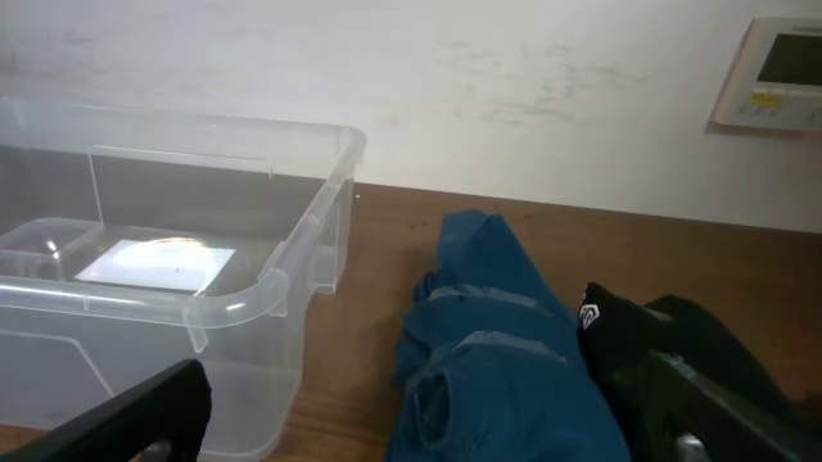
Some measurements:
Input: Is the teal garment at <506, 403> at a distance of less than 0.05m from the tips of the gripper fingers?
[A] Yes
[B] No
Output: [B]
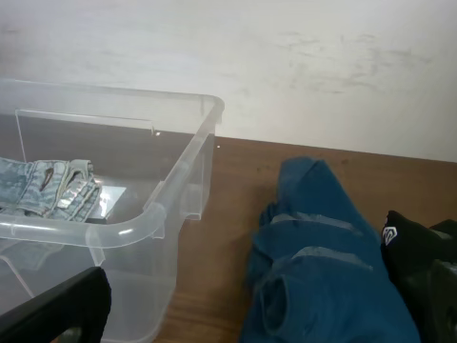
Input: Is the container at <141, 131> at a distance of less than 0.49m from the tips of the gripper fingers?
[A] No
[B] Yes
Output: [B]
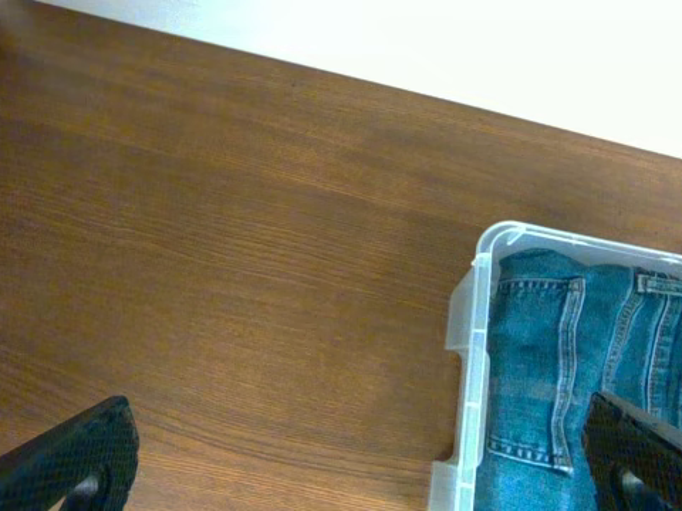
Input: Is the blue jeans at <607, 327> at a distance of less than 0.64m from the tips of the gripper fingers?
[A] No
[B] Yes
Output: [B]
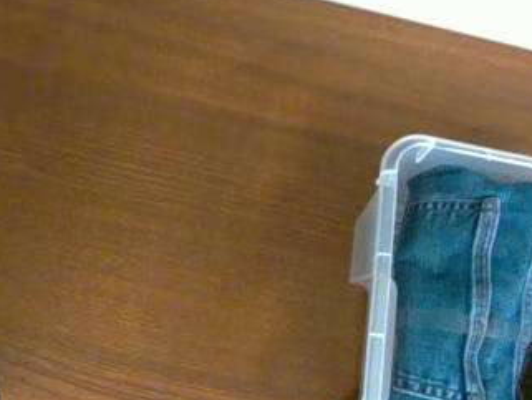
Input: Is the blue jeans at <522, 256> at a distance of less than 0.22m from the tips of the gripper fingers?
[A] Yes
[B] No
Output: [B]
